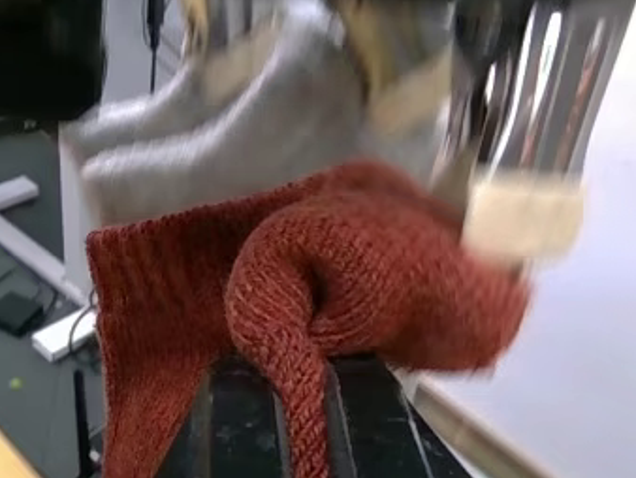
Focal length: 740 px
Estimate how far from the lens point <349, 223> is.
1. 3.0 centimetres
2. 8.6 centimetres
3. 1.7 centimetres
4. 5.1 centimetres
2
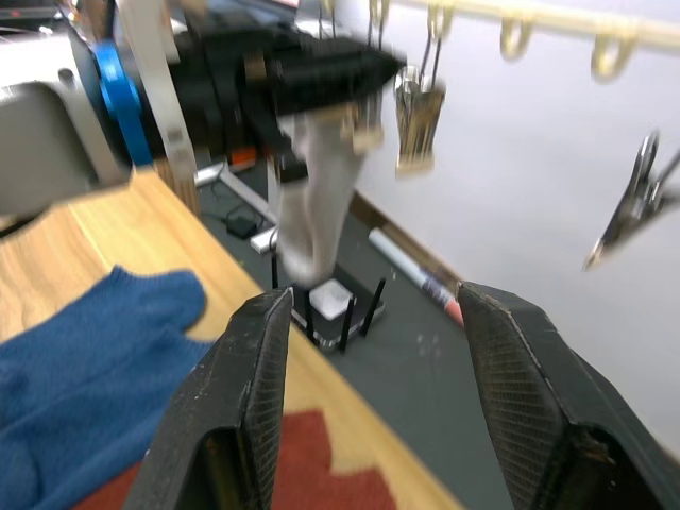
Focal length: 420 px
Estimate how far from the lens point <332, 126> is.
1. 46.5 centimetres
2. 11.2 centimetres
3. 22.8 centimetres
3
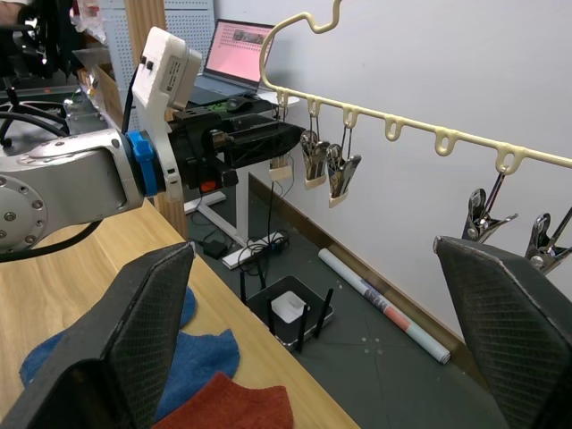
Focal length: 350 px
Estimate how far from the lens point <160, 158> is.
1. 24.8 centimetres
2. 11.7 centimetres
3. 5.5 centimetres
1
